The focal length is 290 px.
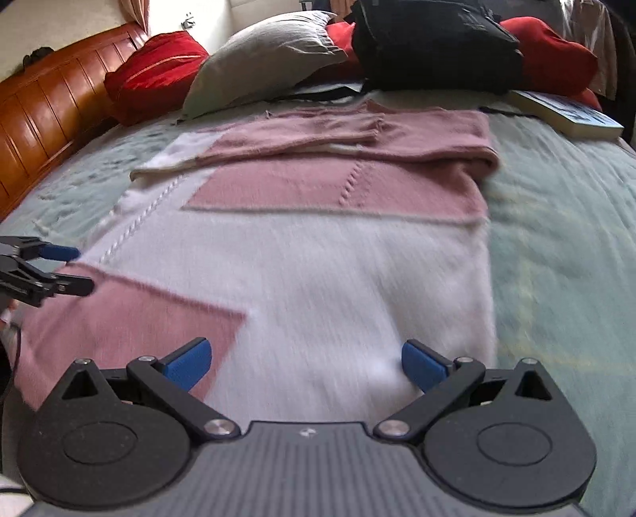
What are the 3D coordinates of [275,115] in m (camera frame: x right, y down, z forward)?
(-0.054, -0.266, 0.450)

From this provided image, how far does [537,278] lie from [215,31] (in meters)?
2.675

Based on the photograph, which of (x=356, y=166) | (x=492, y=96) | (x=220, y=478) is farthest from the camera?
(x=492, y=96)

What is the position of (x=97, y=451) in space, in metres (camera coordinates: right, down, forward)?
(-0.039, 0.034, 0.037)

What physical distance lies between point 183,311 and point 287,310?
0.076 meters

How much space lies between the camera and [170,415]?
64mm

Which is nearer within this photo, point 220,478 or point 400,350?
point 220,478

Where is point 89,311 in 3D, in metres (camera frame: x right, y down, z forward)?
(-0.192, 0.034, 0.208)

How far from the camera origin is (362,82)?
563 millimetres

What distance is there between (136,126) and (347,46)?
0.760 metres

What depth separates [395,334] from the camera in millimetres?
150

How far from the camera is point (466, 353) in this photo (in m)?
0.131

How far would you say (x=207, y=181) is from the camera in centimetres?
31.5

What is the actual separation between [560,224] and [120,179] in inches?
24.81

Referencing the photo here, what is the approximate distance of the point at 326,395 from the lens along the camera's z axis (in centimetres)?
13.8

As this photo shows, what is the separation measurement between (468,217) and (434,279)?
0.065 metres

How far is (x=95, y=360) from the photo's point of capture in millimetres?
175

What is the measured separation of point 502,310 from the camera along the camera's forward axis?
0.491 feet

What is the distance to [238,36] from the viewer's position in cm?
67.5

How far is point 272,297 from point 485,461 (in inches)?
6.14

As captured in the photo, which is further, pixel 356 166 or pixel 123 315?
pixel 356 166

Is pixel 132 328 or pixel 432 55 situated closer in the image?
pixel 132 328

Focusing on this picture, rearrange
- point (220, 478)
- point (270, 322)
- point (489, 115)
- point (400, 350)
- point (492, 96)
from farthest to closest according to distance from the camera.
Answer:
point (492, 96)
point (489, 115)
point (270, 322)
point (400, 350)
point (220, 478)
